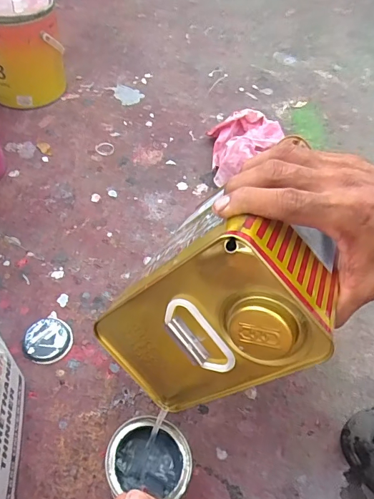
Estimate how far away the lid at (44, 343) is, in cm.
51.7
